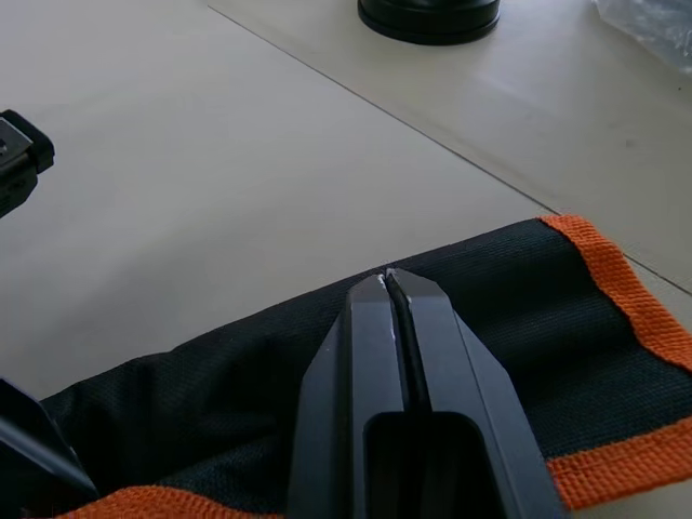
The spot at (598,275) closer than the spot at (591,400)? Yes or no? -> no
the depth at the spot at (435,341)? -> 68 millimetres
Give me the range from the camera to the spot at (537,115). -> 204 millimetres
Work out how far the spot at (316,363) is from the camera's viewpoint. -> 66 millimetres
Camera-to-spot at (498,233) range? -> 122 millimetres
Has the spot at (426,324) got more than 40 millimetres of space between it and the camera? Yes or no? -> yes
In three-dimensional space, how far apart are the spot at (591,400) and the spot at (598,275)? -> 37 millimetres
